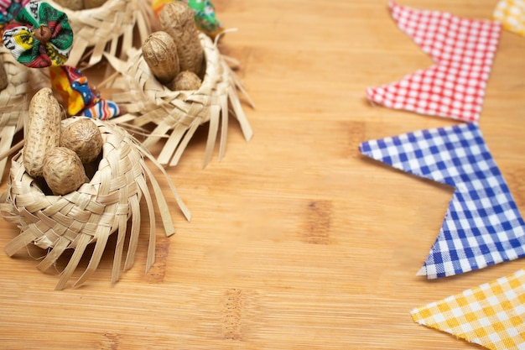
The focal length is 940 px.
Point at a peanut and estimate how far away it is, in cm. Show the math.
Location: (41, 130)
Edges: (33, 176), (49, 88)
Size in pixels = √((49 − 33)² + (176 − 88)²) = 89 px
True size ≈ 3.9 cm
Distance from the camera = focal length × true size ÷ size in pixels = 940 × 3.9 ÷ 89 = 41.2 cm
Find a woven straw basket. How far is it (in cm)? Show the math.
Location: (180, 102)
Edges: (111, 86), (246, 117)
Size in pixels = √((246 − 111)² + (117 − 86)²) = 139 px
True size ≈ 6.6 cm
Distance from the camera = focal length × true size ÷ size in pixels = 940 × 6.6 ÷ 139 = 44.6 cm
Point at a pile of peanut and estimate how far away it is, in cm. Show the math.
Location: (59, 145)
Edges: (38, 91), (76, 189)
Size in pixels = √((76 − 38)² + (189 − 91)²) = 105 px
True size ≈ 4.5 cm
Distance from the camera = focal length × true size ÷ size in pixels = 940 × 4.5 ÷ 105 = 40.3 cm
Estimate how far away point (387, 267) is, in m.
0.42
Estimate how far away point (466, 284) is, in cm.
41.6
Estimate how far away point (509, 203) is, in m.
0.44
